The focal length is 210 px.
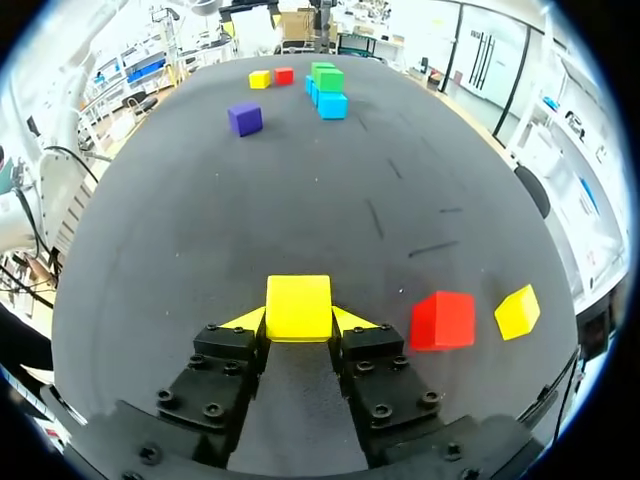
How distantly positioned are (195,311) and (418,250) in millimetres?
163

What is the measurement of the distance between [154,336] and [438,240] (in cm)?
22.5

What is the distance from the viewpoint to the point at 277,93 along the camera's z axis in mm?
300

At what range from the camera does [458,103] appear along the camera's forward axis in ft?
8.994

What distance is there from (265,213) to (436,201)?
0.157 metres

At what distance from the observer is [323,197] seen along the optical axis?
0.169 meters

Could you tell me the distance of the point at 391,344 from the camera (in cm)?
6.4

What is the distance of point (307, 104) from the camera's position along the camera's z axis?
27.2 cm

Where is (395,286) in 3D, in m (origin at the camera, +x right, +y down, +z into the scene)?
(0.060, 0.036, 0.129)

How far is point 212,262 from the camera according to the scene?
13.5 centimetres

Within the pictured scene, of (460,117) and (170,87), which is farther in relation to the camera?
(170,87)

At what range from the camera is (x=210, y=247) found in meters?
0.142

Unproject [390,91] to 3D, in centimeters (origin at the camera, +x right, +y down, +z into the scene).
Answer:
(17.7, -29.6, 34.4)

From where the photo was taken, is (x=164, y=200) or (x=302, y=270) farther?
(x=164, y=200)

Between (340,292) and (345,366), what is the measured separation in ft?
0.211

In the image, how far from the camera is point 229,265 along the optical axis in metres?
0.135

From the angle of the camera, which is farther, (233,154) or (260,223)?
(233,154)
